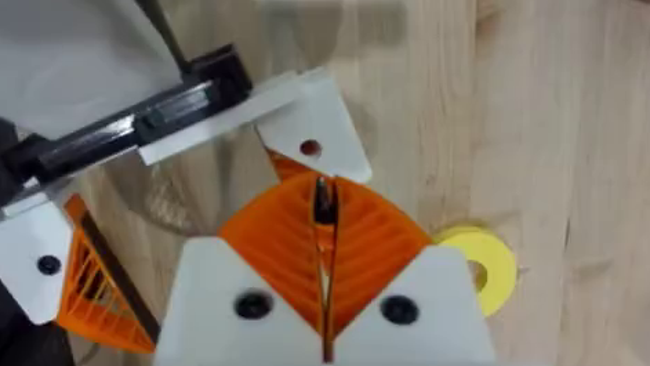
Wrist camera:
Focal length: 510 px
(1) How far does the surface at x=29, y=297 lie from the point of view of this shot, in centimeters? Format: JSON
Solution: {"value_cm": 22.3}
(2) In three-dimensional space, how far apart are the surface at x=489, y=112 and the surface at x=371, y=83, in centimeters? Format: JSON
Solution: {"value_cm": 10.2}
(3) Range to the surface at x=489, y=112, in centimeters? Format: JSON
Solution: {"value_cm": 41.7}
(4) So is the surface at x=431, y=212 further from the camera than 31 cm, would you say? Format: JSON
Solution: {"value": true}
